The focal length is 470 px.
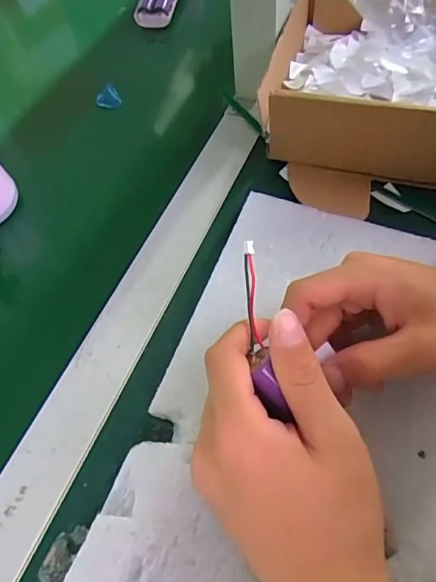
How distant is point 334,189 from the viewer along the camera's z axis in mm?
383

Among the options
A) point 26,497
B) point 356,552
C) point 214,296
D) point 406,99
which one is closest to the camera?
point 356,552

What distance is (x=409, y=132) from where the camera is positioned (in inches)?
12.66

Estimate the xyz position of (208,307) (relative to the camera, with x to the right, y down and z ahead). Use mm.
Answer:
(-6, 11, 314)

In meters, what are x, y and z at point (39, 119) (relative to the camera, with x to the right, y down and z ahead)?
(-0.252, -0.241, 0.655)

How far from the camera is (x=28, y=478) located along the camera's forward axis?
0.921ft

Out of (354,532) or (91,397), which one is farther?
(91,397)

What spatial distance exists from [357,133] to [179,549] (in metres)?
0.286

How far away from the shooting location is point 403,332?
0.755ft

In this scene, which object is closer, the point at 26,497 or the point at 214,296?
the point at 26,497

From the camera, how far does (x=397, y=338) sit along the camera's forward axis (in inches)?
9.07

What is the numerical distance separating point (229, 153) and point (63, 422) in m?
0.247

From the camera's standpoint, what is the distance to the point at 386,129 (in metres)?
0.325

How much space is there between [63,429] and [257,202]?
0.201 m

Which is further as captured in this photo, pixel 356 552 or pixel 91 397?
pixel 91 397

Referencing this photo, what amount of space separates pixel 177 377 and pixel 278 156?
202 millimetres

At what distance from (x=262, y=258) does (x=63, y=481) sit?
0.599ft

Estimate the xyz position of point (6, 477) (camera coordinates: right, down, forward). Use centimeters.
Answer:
(-12.0, 10.5, 28.1)

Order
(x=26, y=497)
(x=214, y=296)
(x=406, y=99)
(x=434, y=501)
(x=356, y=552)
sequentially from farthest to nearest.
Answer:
(x=406, y=99) → (x=214, y=296) → (x=26, y=497) → (x=434, y=501) → (x=356, y=552)

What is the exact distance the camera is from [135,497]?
0.260 metres

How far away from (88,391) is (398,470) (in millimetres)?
186

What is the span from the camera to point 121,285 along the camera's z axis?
0.343m

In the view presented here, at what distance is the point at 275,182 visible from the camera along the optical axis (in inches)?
14.60
